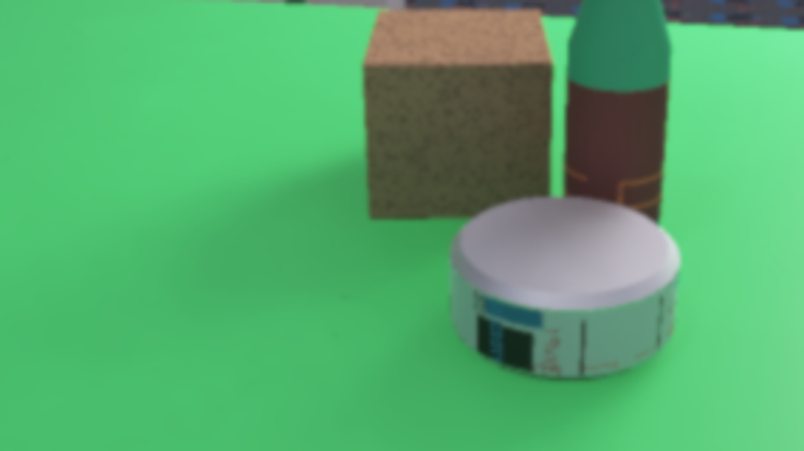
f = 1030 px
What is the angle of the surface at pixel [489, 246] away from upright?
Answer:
About 90 deg
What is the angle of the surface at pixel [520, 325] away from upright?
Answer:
About 0 deg
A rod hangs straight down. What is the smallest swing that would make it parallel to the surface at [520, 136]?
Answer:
About 0 deg
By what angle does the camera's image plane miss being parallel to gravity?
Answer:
About 27 deg
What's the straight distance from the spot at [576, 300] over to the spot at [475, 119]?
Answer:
About 5in
